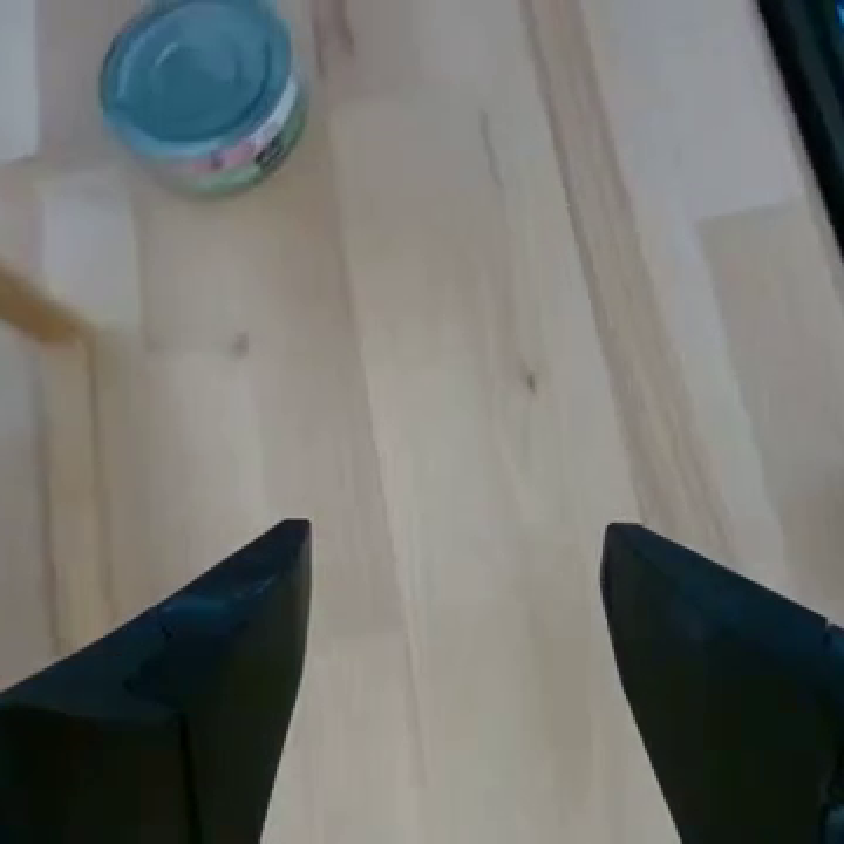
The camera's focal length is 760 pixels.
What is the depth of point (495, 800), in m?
0.265
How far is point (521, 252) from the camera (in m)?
0.311
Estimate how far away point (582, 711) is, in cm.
26.8
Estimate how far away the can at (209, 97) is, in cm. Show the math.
Actual size ≈ 8.6 cm
Edges: (101, 97), (305, 97)
Apparent size = 305 - 101 = 204 px
Distance from the camera = focal length · actual size / apparent size = 760 · 8.6 / 204 = 32.0 cm
